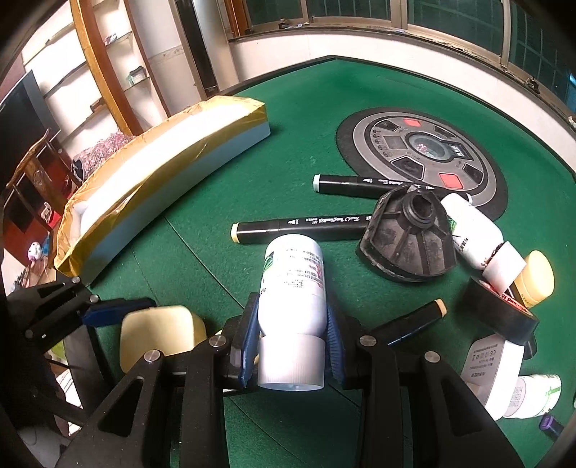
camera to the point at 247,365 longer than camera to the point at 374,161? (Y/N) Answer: N.
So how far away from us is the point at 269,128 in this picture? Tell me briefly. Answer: 237 mm or so.
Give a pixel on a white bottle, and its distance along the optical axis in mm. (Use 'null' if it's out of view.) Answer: 292,288, 93 mm
